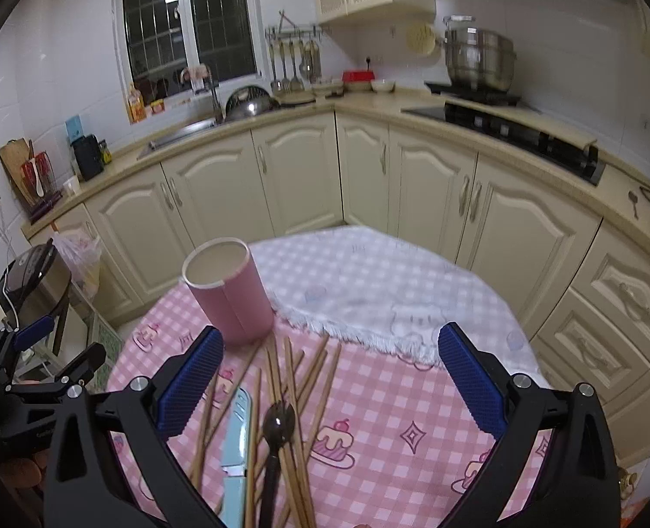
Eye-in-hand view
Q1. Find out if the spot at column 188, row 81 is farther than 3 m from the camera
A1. No

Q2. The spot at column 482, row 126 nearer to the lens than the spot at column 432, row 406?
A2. No

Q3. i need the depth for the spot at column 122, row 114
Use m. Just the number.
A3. 1.054

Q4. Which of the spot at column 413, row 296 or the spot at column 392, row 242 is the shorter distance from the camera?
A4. spot at column 413, row 296

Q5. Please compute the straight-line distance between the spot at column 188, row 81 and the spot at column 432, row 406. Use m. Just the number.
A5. 1.882

